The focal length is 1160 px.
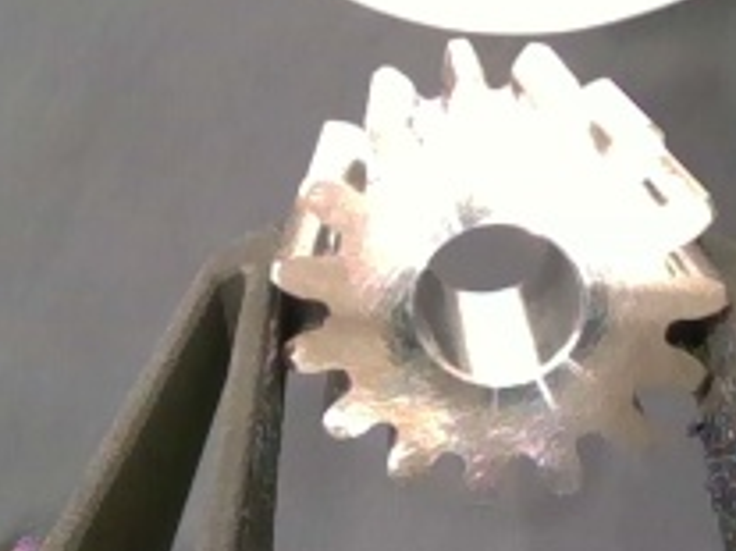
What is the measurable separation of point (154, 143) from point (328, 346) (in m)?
0.115

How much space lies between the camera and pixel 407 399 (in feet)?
0.368

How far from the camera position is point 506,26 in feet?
0.654

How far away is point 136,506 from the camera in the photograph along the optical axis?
8.8 centimetres

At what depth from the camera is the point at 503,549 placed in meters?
0.217

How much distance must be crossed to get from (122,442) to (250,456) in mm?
10

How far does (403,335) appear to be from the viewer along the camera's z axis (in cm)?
11.0

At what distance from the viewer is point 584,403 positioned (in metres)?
0.111

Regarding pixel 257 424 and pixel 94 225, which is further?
pixel 94 225

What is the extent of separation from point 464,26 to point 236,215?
54 mm

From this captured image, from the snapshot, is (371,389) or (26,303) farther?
(26,303)

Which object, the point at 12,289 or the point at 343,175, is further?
the point at 12,289

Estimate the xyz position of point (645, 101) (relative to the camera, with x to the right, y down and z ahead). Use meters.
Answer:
(0.049, -0.031, 0.205)

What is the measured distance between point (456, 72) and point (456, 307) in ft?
0.087

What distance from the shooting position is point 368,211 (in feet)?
0.345

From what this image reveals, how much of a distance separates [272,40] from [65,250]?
0.182 ft

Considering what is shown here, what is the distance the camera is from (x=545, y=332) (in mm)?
114

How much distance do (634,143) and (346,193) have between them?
0.085 feet

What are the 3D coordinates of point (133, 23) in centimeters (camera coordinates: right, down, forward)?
(-4.3, -4.6, 21.3)

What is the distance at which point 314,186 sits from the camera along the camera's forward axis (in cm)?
10.5

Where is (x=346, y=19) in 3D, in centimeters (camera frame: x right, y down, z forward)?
(-0.4, -4.6, 20.9)
